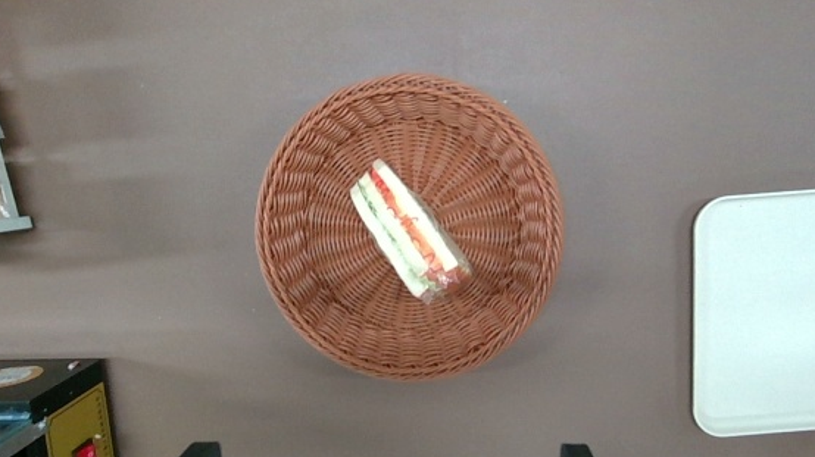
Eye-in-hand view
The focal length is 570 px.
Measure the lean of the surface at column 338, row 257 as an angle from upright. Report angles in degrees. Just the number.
88
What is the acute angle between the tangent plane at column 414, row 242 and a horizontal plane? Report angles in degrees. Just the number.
38
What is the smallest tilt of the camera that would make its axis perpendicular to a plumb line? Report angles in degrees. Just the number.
82
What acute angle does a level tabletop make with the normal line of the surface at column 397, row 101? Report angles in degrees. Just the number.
27
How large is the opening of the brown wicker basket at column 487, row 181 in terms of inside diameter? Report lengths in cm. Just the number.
27
